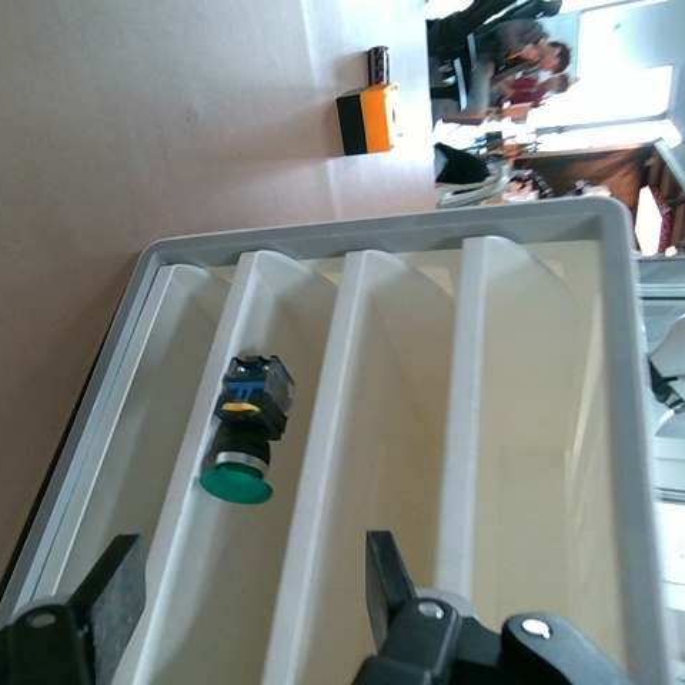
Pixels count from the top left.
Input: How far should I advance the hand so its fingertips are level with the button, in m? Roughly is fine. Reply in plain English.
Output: Along the gripper's pointing direction, the button lies ahead of the fingertips by 0.13 m.
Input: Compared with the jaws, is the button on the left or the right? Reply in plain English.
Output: The button lies to the gripper's left.
